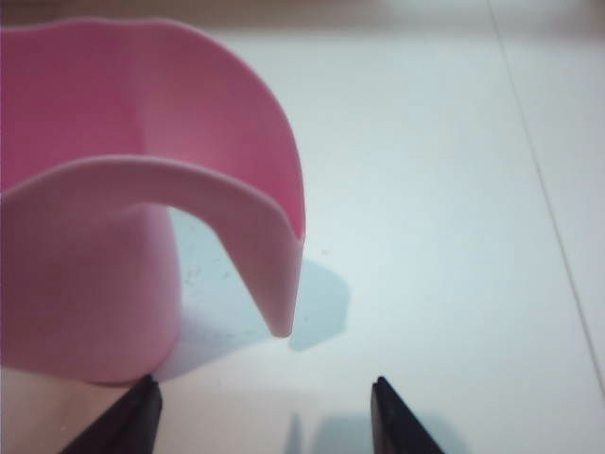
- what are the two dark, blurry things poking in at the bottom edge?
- gripper fingertips
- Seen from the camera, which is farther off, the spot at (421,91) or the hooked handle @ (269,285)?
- The spot at (421,91) is deeper.
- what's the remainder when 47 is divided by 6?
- 5
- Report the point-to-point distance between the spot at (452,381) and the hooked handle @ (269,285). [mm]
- Best guess: 164 mm.
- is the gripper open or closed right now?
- open
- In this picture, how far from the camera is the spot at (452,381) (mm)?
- Looks like 272 mm.
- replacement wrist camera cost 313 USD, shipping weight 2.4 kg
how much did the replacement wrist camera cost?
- 313 USD
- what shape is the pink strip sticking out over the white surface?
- curved, like a hook
